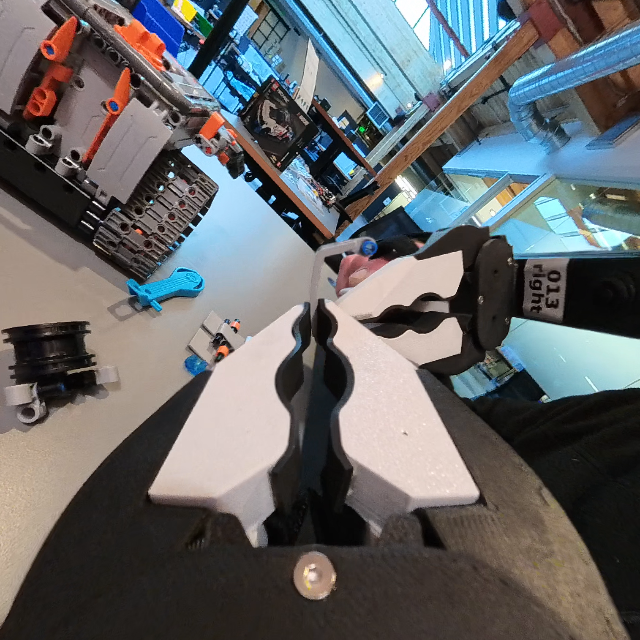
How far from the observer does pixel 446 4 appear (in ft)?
16.019

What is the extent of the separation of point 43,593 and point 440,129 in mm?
4343

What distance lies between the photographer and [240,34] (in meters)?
4.651

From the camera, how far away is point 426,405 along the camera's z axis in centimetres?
8.2

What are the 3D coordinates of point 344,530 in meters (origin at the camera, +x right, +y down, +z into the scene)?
(0.014, 0.129, 0.199)

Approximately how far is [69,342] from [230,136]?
8.35 inches

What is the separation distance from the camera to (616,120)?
11.870ft

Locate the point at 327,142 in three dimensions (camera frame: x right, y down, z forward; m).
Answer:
(0.088, -2.124, 4.264)

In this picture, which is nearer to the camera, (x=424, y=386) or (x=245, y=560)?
(x=245, y=560)

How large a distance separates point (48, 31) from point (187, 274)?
152 millimetres

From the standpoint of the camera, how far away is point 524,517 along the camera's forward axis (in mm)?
58

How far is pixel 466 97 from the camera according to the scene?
355.0cm

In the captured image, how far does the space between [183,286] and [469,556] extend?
26.0 centimetres

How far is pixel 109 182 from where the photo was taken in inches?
7.92

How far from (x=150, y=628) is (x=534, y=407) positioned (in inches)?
17.15

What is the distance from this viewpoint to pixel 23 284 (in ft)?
0.583

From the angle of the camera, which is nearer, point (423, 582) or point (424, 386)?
point (423, 582)

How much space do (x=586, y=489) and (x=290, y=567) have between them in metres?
0.314

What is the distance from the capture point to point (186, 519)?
0.058m

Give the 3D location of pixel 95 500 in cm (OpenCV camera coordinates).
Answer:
(-4.2, 3.4, 6.1)

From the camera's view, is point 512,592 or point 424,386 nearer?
point 512,592
